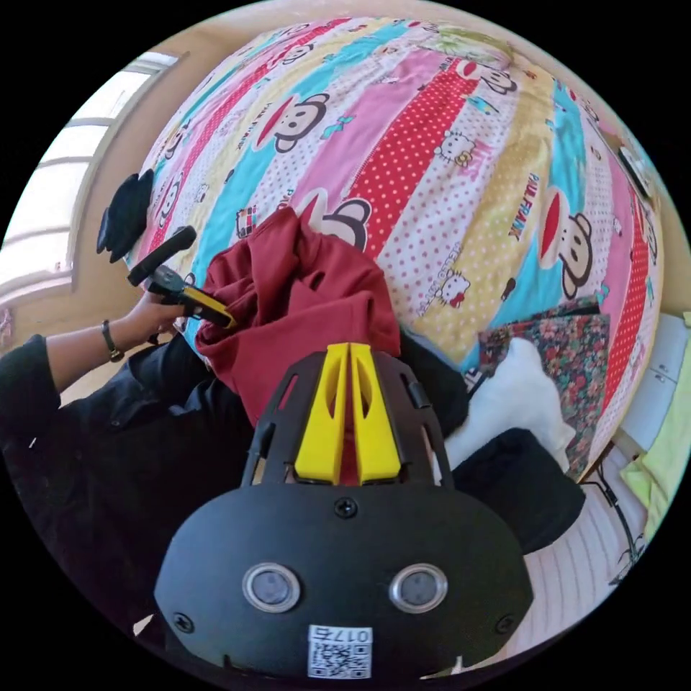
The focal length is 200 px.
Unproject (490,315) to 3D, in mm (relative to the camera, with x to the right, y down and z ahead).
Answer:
(233, -58, 267)

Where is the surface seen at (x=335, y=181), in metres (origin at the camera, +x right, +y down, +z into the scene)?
(-0.011, -0.305, 0.287)

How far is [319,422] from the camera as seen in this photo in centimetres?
7.5

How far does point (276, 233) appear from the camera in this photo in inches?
11.19

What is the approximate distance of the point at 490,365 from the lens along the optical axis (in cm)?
27.3

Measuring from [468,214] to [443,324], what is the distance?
0.609 feet

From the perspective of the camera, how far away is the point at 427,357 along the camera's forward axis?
276mm

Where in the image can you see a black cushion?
(518, 489)

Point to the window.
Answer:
(43, 229)

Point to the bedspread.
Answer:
(468, 144)

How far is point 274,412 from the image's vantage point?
0.256 ft

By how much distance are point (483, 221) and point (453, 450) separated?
34.4 cm

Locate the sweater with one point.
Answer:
(302, 302)

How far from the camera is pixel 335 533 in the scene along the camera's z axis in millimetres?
39

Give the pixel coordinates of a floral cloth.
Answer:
(561, 345)

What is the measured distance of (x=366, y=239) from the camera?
0.301 meters

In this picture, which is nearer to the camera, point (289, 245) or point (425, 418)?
point (425, 418)

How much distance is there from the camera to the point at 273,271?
10.59 inches

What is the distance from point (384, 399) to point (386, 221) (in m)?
0.308

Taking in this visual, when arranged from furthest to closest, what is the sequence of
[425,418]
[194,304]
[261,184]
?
1. [261,184]
2. [194,304]
3. [425,418]

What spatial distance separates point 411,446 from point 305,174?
45.3cm

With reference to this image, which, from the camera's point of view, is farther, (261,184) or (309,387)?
(261,184)
